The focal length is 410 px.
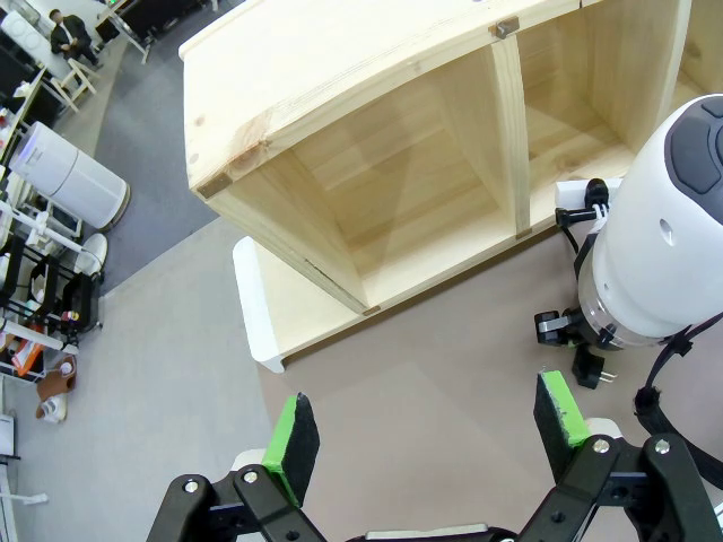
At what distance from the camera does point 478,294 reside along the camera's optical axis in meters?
0.481

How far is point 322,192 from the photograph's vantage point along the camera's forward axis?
51.1cm

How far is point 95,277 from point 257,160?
2.301 metres

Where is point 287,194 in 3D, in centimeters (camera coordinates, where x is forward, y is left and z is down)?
(34.9, 6.5, -7.2)

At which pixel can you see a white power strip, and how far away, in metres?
[582,195], 0.309 metres

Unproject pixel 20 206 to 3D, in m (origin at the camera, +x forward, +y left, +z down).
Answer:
(1.816, 2.043, -0.425)

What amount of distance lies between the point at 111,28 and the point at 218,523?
566.7 centimetres

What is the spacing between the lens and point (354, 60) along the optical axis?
0.683 feet

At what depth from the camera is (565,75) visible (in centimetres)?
44.4

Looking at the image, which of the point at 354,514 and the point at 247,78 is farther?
the point at 354,514

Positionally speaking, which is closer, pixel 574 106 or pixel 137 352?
pixel 574 106

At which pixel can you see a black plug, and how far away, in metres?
(589, 370), 0.368 metres

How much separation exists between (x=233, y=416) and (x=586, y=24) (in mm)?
1541

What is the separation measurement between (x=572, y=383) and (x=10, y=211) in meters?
2.478

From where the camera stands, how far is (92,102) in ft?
11.063

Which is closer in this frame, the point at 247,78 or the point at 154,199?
the point at 247,78

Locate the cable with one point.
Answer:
(568, 235)

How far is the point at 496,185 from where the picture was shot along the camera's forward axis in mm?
405

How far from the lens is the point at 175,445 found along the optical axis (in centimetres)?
148.1

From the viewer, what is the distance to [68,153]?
1.788 meters
